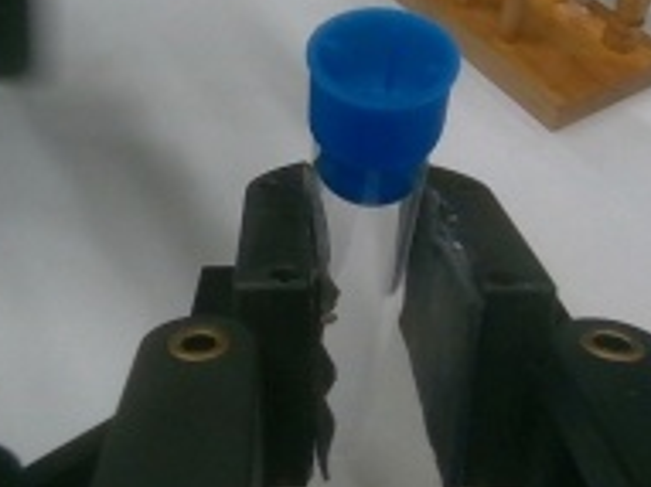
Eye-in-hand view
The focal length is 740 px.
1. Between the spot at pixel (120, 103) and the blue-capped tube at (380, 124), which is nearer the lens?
The blue-capped tube at (380, 124) is closest.
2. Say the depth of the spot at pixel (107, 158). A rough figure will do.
287 mm.
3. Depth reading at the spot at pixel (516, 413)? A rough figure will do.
It's about 81 mm away.
